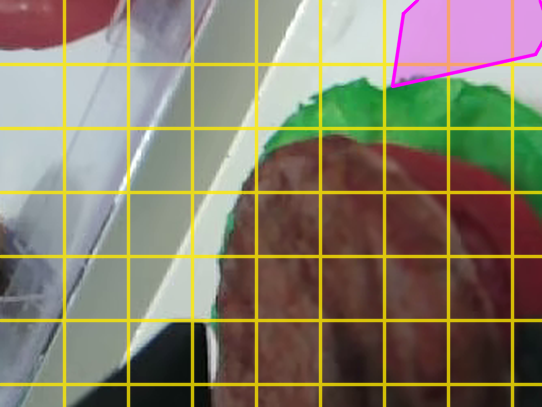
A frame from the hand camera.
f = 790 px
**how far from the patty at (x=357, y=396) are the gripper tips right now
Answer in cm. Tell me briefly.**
1.3 cm in a straight line.

